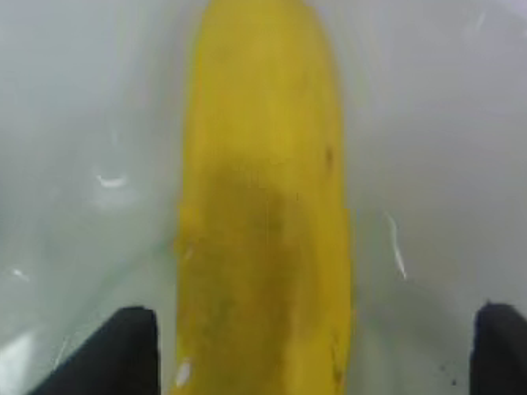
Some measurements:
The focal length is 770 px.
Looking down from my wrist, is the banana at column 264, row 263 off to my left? Yep
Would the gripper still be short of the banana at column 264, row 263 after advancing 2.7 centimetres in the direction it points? Yep
